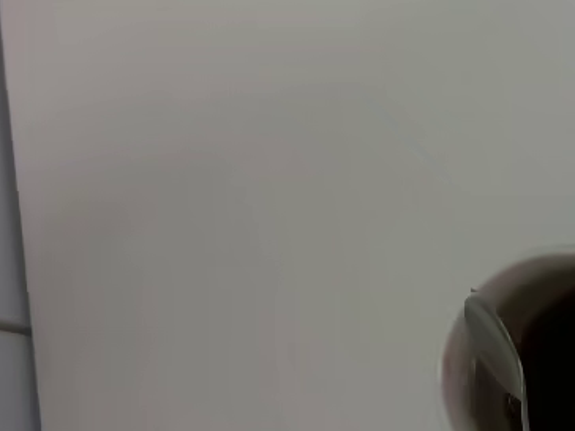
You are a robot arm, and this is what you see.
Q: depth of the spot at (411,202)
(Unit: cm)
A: about 43.0 centimetres
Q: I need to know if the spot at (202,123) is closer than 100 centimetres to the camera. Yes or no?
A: yes
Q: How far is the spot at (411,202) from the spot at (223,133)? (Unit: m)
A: about 0.128 metres
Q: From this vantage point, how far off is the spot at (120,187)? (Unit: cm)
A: about 55.4 centimetres
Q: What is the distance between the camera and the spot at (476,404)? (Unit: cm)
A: about 31.8 centimetres
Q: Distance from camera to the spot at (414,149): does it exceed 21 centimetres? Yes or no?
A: yes
